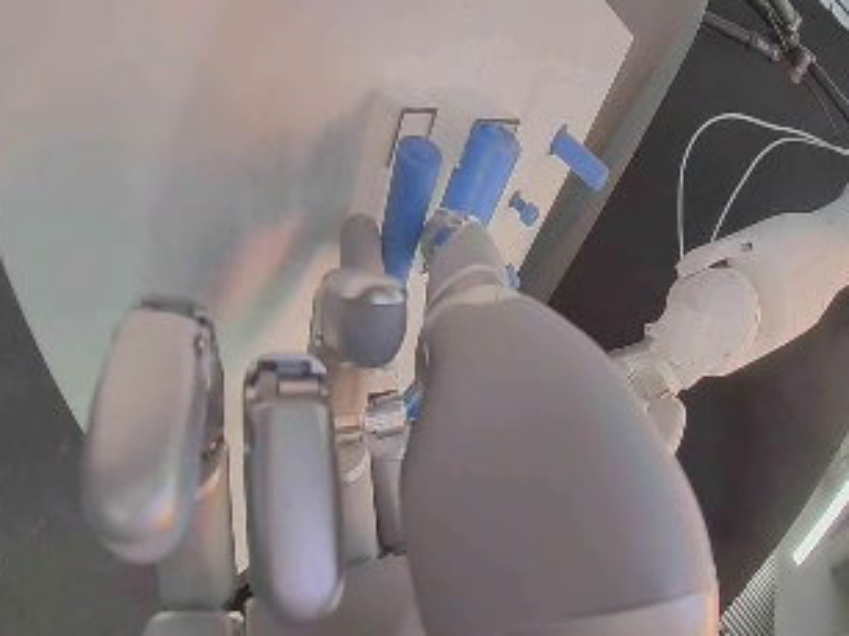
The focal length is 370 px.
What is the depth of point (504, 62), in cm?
15.6
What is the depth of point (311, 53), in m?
0.09
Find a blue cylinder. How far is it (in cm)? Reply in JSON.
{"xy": [477, 186], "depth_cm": 15.1}
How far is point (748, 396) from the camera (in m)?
0.80
